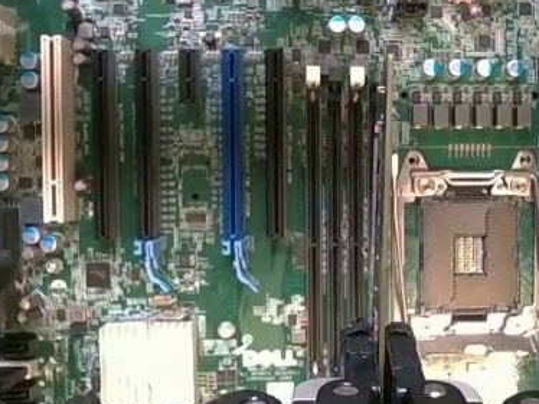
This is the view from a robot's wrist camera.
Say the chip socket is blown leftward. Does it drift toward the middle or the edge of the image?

the middle

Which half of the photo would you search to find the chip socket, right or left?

right

